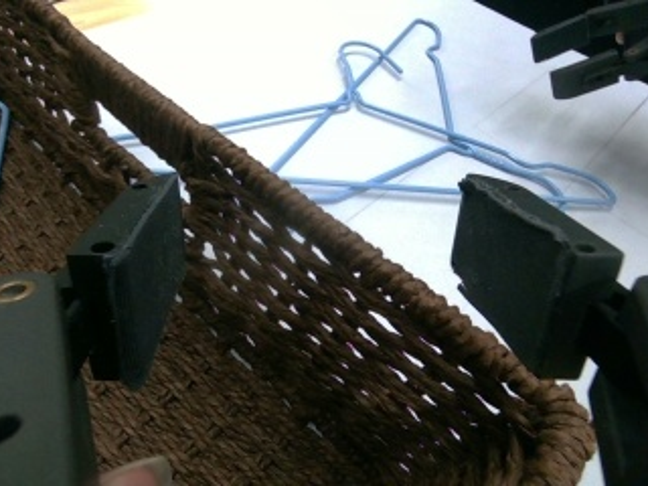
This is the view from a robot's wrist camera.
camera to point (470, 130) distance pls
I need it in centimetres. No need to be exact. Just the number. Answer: 39
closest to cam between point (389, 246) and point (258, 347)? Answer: point (258, 347)
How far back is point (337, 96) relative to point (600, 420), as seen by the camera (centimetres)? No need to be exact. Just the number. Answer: 31
